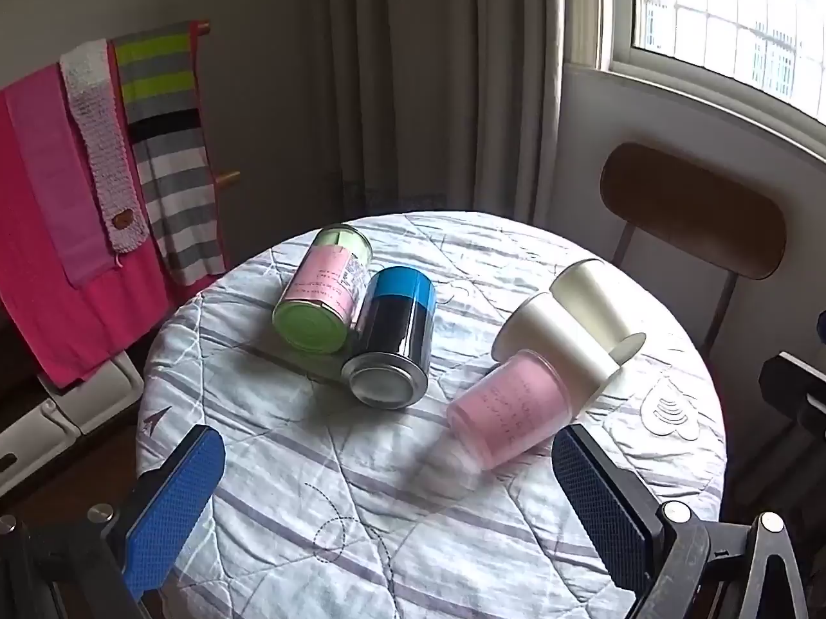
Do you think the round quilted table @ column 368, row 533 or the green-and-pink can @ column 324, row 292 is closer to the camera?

the round quilted table

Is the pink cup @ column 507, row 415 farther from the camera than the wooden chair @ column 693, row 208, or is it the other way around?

the wooden chair

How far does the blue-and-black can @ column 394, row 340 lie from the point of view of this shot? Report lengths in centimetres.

28.0 centimetres

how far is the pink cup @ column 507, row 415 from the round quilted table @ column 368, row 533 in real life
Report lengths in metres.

0.116 metres

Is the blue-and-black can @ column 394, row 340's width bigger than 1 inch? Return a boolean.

true

